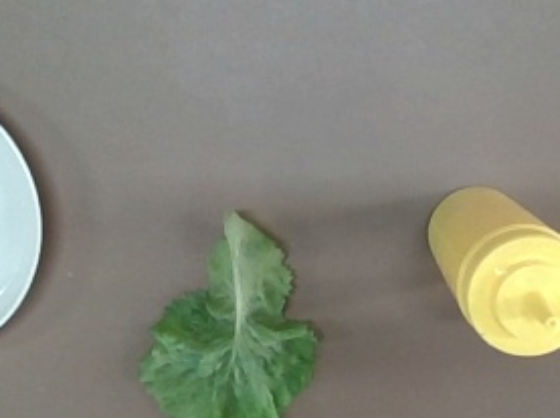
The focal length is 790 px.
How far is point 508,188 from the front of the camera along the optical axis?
52.5 cm

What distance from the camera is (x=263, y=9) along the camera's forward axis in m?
0.519

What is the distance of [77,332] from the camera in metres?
0.567

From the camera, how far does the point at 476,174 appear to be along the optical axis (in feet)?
1.725

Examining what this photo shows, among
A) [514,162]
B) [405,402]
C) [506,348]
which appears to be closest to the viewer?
[506,348]

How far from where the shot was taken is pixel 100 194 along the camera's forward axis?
0.548 metres

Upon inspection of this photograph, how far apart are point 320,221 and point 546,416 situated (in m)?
0.218

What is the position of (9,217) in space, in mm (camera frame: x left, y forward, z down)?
(186, 549, 6)

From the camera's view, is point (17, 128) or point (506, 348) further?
point (17, 128)

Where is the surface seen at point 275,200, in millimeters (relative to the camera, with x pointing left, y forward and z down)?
(2, 540, -5)

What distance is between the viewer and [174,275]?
0.555 metres

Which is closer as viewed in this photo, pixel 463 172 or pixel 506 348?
pixel 506 348

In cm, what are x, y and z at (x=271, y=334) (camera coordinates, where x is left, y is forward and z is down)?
(0.5, 53.3, 8.6)

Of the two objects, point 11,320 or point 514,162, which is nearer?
point 514,162

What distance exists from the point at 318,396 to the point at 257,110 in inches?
8.23

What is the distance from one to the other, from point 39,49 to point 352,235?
0.244 m

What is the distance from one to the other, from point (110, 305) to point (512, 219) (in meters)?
0.293

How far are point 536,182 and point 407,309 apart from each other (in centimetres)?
12.4

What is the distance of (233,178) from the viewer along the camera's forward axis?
0.540 m

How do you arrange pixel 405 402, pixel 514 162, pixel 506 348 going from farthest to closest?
pixel 405 402
pixel 514 162
pixel 506 348

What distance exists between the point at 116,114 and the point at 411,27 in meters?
0.205

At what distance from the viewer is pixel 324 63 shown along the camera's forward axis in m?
0.522

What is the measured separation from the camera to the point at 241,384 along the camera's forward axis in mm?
545
